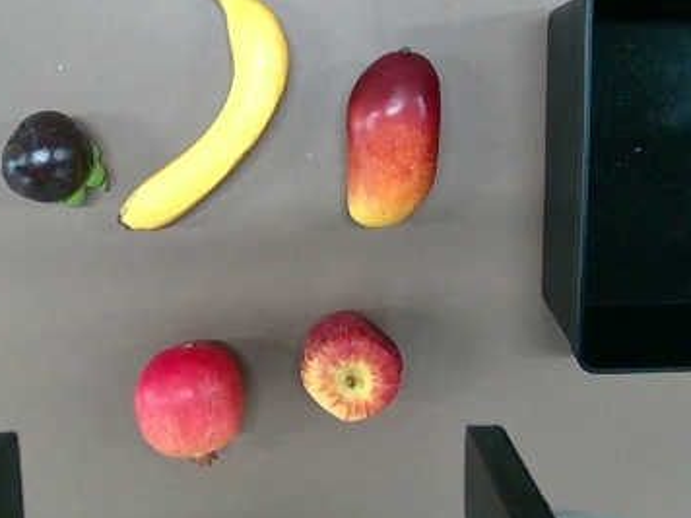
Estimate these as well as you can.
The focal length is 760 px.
Laterally, the apple at (x=352, y=361) lies away from the gripper tips by 0.048 m to the right.
In the gripper's frame, the banana sits relative to its pointing line, up or down, at 0.018 m up.
Centering the tool tip on the banana calls for a sideways translation of 0.064 m to the left.
The approach-axis offset between the TCP and the apple at (x=352, y=361) is 0.332 m.
